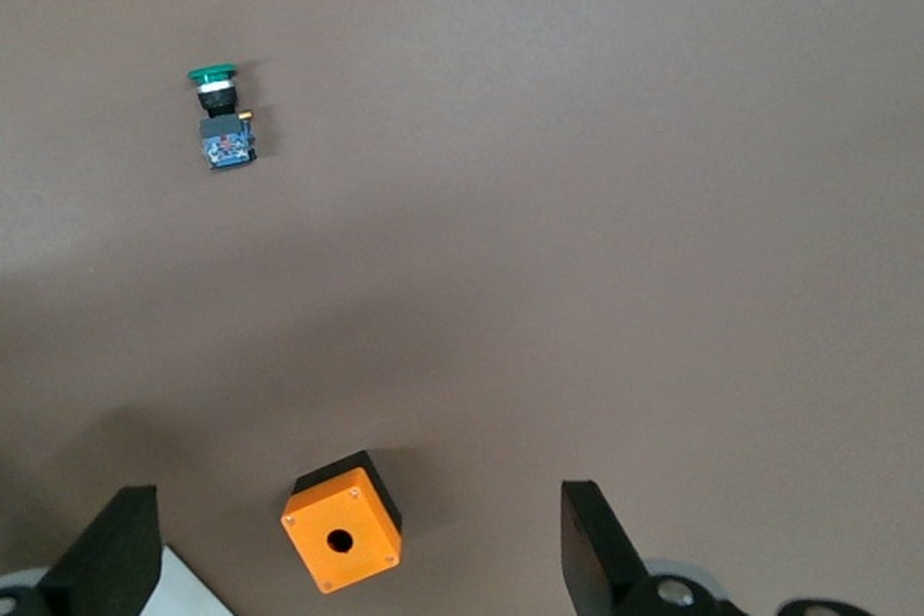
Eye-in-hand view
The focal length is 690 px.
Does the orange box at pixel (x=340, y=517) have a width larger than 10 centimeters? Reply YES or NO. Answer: NO
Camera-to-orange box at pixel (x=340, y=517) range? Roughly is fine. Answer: 55 centimeters
